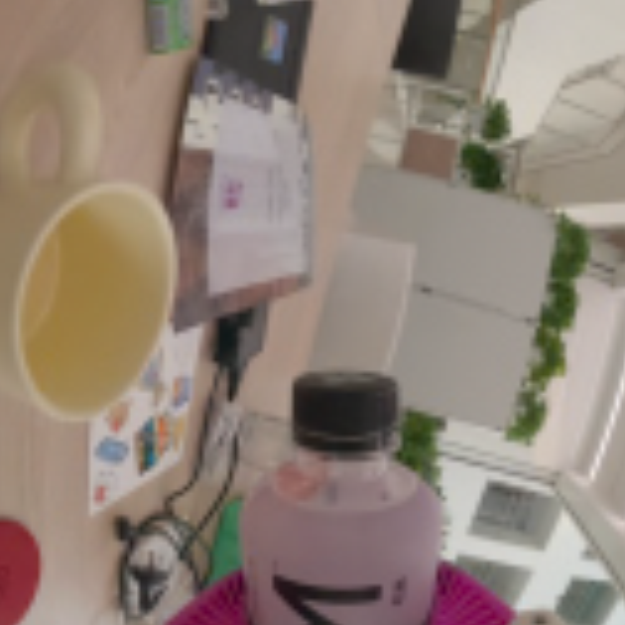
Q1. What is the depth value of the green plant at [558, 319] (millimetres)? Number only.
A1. 2668

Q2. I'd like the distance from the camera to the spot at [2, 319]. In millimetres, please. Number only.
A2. 112

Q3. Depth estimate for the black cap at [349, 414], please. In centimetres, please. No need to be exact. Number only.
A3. 9

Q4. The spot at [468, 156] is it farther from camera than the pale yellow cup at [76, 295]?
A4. yes

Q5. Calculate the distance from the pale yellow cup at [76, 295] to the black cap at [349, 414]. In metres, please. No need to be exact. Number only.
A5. 0.16

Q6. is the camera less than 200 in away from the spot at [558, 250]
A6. yes

